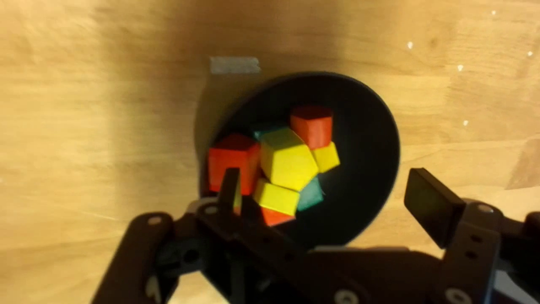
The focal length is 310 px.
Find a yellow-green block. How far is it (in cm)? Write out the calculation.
Pixel: (289, 167)
Edges: (262, 135), (307, 183)
Apparent size = sqrt((307 - 262)^2 + (183 - 135)^2) = 66 px
Physical size: about 5.3 cm
Distance = focal length * physical size / apparent size = 310 * 5.3 / 66 = 24.9 cm
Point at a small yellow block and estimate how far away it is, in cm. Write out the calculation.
Pixel: (325, 154)
Edges: (322, 147), (331, 168)
Apparent size = sqrt((331 - 322)^2 + (168 - 147)^2) = 23 px
Physical size: about 2.0 cm
Distance = focal length * physical size / apparent size = 310 * 2.0 / 23 = 27.0 cm
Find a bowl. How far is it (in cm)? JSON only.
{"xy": [357, 184], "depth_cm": 30.1}
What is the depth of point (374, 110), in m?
0.249
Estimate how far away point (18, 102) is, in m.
0.223
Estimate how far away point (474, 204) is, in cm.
12.0
